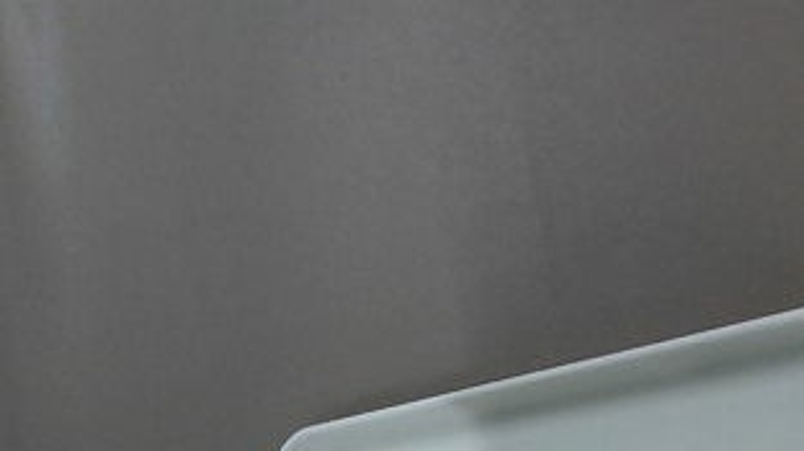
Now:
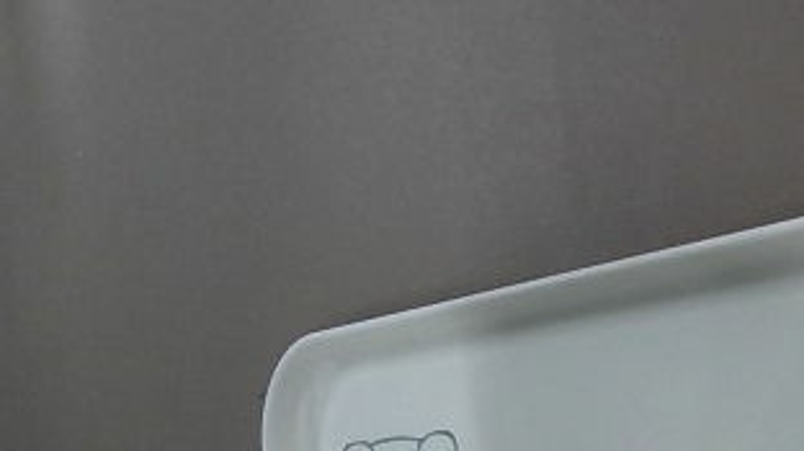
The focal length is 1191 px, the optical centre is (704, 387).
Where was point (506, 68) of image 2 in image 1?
[482, 168]
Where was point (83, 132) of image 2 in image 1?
[73, 229]
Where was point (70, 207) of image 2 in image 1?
[64, 302]
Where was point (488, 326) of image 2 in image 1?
[477, 418]
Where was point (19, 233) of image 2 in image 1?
[14, 327]
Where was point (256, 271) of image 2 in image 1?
[250, 364]
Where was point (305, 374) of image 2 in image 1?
out of view
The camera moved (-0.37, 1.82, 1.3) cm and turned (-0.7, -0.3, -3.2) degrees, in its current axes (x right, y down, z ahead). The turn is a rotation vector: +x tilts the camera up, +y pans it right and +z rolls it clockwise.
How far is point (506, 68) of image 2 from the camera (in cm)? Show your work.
Same point in image 1: (482, 168)
Lens distortion: small
Corrected for the turn = (482, 168) rotated by (0.7, 0.3, 3.2) degrees = (501, 141)
Parallax in y = 141 − 68 = 73 px
Pixels from centre = 141 − 387 = -246 px
Depth = (focal length × move down − pixels from centre × move ahead) ÷ parallax = (1191 × 1.82 − (-246) × 1.3) ÷ 73 = (2167.62 − (-319.8)) ÷ 73 = 2487.42 ÷ 73 = 34.1 cm
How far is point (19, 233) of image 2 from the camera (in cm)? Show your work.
Same point in image 1: (14, 327)
Lens distortion: small
Corrected for the turn = (14, 327) rotated by (0.7, 0.3, 3.2) degrees = (27, 274)
Parallax in y = 274 − 233 = 41 px
Pixels from centre = 274 − 387 = -113 px
Depth = (focal length × move down − pixels from centre × move ahead) ÷ parallax = (1191 × 1.82 − (-113) × 1.3) ÷ 41 = (2167.62 − (-146.9)) ÷ 41 = 2314.52 ÷ 41 = 56.5 cm
